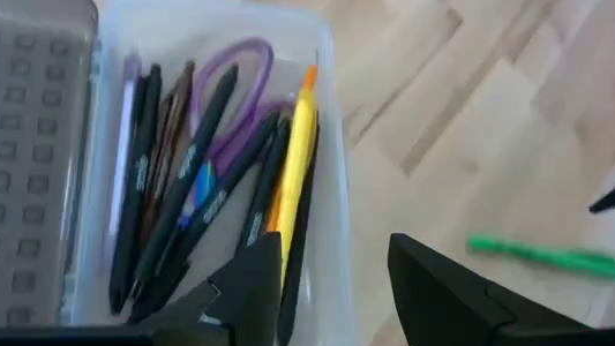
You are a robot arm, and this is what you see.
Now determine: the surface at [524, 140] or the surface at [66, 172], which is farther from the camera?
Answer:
The surface at [524, 140]
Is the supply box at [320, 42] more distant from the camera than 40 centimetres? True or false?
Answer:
False
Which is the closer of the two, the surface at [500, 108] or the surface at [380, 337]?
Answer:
The surface at [380, 337]
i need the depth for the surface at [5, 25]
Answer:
About 21.6 centimetres
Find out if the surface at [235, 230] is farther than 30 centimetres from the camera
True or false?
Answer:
False
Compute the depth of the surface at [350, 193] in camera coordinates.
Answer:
About 24.9 centimetres
